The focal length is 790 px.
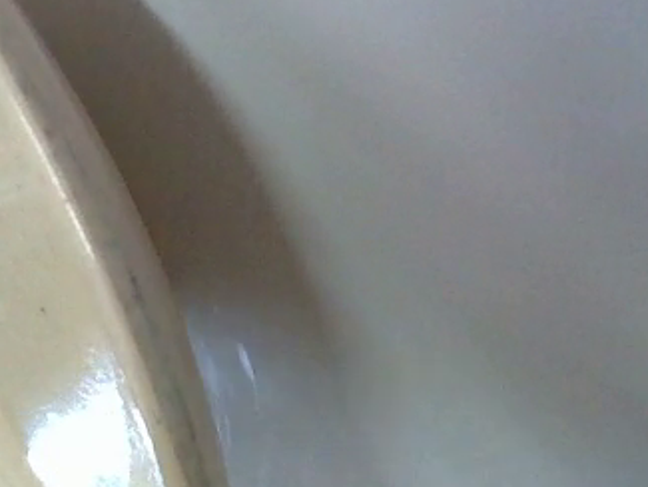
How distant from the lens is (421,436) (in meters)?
0.100

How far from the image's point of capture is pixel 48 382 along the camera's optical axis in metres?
0.139

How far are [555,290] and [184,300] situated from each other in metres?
0.059

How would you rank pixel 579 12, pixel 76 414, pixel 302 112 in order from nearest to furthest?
pixel 579 12
pixel 302 112
pixel 76 414

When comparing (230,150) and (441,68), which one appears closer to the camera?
(441,68)

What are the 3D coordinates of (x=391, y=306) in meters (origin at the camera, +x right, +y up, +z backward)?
(0.008, -0.008, -0.096)

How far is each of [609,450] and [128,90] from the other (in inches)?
3.00

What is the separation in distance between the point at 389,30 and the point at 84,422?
3.54 inches

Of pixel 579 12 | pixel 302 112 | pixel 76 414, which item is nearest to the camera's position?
pixel 579 12

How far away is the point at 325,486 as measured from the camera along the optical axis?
0.116 m

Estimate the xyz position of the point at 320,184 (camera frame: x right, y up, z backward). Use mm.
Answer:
(-1, 7, -95)

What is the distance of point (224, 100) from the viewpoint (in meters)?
0.100

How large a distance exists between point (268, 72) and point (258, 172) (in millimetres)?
13

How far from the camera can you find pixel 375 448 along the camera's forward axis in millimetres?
106

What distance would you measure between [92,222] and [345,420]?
5.9cm

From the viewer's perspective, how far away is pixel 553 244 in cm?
8.0

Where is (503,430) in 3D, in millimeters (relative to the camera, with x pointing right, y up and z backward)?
(20, -21, -92)

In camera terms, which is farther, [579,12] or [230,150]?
[230,150]

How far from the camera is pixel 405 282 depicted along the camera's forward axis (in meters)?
0.093

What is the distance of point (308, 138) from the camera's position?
9.4 cm

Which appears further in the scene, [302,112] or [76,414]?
[76,414]

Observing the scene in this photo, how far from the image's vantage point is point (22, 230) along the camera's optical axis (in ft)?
0.410
